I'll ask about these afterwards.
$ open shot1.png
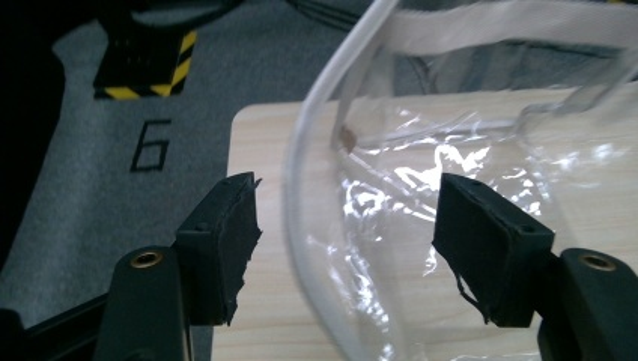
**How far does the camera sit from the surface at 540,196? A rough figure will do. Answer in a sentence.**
It's about 31 cm away.

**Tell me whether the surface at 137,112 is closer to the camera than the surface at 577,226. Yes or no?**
no

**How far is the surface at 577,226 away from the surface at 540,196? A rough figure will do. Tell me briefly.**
Just about 4 cm.

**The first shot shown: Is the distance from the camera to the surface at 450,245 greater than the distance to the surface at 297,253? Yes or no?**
no

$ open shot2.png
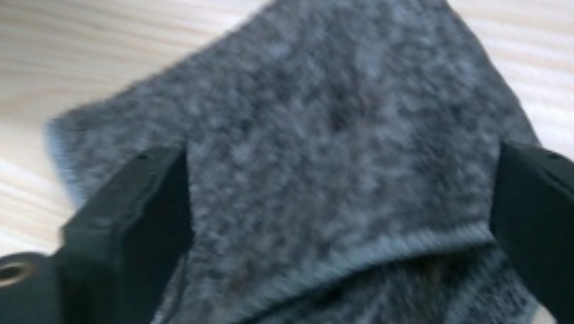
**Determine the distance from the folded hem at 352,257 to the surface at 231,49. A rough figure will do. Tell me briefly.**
Estimated: 10 cm.

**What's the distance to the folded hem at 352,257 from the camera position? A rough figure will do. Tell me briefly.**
10 cm or so.

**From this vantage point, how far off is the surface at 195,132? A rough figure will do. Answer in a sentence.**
Its depth is about 17 cm.

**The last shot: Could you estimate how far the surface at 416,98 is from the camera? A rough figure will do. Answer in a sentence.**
The surface at 416,98 sits about 13 cm away.

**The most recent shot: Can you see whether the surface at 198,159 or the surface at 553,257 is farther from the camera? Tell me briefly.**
The surface at 198,159, I'd say.

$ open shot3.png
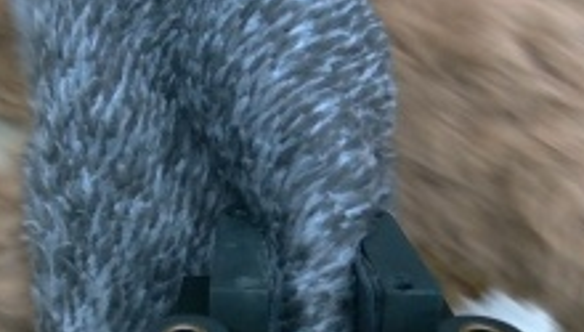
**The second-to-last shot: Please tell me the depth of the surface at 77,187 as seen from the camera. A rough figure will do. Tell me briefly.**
Looks like 17 cm.

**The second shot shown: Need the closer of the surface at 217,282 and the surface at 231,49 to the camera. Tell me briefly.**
Should be the surface at 217,282.

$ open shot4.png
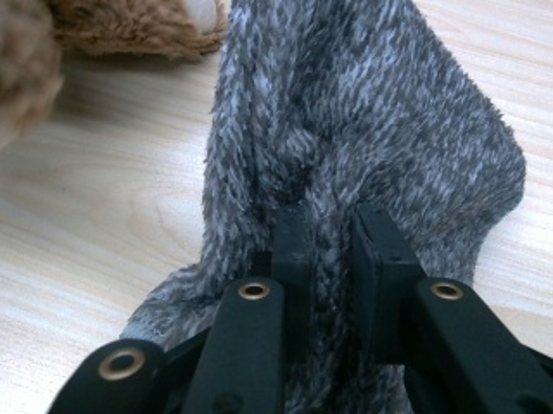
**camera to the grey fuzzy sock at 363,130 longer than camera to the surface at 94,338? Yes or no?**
no

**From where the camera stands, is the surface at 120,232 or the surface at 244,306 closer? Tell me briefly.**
Should be the surface at 244,306.

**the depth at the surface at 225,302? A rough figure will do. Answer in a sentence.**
It's roughly 7 cm from the lens.

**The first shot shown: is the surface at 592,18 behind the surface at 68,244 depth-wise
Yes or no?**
no

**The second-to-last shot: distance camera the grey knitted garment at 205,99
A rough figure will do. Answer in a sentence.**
Its depth is about 9 cm.

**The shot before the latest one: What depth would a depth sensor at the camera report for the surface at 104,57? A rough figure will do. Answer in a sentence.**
The surface at 104,57 sits about 9 cm away.

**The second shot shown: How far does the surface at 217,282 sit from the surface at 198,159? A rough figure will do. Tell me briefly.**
4 cm

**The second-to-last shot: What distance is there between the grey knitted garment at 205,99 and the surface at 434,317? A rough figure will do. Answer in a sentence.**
They're about 5 cm apart.

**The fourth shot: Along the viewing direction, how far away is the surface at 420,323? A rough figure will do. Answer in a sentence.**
It's roughly 7 cm from the lens.

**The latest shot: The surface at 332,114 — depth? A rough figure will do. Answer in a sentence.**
I'd say 11 cm.

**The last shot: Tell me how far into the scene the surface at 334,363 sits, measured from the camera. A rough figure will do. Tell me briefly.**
About 9 cm.

